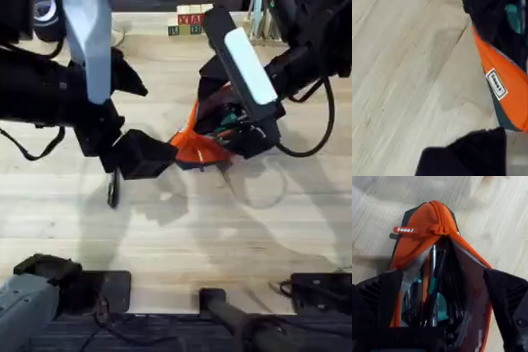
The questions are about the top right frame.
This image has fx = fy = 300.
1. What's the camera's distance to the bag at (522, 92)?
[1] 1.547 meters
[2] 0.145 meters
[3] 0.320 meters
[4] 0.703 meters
3
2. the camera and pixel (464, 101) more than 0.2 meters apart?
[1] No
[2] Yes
2
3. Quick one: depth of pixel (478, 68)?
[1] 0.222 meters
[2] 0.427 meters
2
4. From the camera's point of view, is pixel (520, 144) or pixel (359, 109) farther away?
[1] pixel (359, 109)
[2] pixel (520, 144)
1
